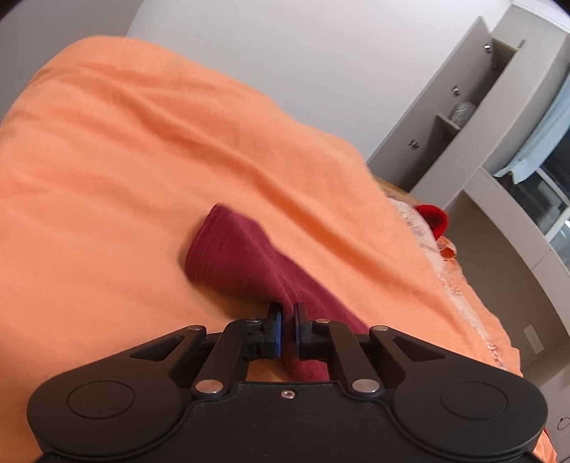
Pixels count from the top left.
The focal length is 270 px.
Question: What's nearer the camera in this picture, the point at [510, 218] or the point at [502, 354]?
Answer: the point at [502, 354]

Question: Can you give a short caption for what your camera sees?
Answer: Dark red cloth on an orange-covered surface

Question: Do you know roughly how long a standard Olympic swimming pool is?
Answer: 50 metres

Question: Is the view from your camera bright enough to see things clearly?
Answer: Yes, it's evenly and well lit

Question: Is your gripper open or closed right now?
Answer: It looks closed or nearly closed

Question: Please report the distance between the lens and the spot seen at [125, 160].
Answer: about 7.0 inches

